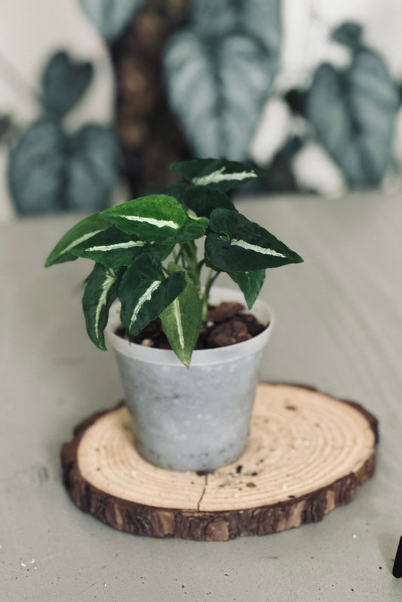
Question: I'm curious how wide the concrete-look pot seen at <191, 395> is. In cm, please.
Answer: 8.2

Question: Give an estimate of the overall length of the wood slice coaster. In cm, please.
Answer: 14.6

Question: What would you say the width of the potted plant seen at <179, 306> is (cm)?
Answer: 13.6

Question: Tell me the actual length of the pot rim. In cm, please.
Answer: 7.5

